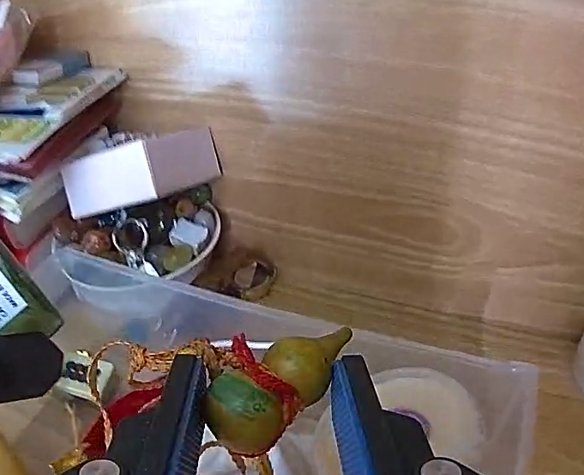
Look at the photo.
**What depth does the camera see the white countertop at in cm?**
I can't tell, because I don't see any white countertop.

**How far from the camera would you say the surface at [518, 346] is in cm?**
~32.1 cm

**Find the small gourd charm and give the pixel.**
[273, 390]

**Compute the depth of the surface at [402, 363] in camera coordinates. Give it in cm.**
~22.3 cm

